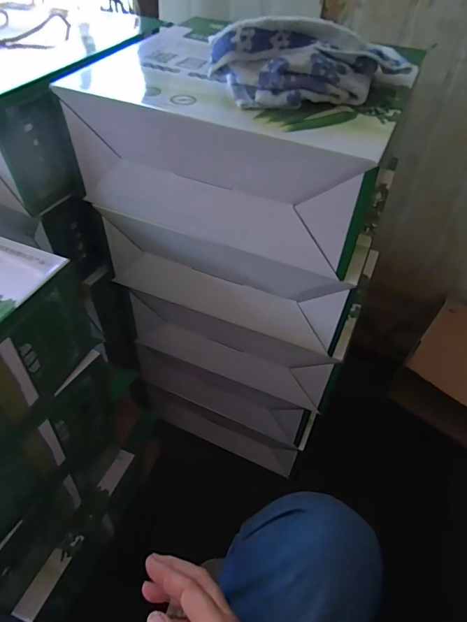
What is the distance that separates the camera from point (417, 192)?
890 mm

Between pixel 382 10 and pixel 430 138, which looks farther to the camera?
pixel 430 138

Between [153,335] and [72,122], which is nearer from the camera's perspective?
[72,122]

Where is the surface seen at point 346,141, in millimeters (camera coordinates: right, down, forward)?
(101, -151, 371)

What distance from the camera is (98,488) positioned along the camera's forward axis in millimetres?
680

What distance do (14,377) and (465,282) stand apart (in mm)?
983

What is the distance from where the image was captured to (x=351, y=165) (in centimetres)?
36.7

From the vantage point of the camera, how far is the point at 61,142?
50.6 cm

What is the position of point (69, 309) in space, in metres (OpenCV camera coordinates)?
(-0.181, -0.001, 0.458)

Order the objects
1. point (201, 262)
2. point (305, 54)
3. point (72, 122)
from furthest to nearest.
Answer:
1. point (201, 262)
2. point (72, 122)
3. point (305, 54)

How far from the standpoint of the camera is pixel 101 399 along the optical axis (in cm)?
57.9

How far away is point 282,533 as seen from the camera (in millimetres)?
385

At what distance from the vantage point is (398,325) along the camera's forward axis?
1.118 m

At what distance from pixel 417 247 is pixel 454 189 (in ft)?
0.538

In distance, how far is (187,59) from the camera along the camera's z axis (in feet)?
1.642

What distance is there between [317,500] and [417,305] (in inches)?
32.08

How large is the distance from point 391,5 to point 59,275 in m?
0.727

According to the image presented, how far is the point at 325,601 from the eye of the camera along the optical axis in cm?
34.3

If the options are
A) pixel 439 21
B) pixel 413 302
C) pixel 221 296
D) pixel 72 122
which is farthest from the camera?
pixel 413 302

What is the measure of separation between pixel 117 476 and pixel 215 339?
0.957 ft

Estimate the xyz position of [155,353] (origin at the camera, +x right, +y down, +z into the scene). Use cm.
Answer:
(-14.3, 7.7, 76.2)

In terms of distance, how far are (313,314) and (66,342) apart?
0.304 meters
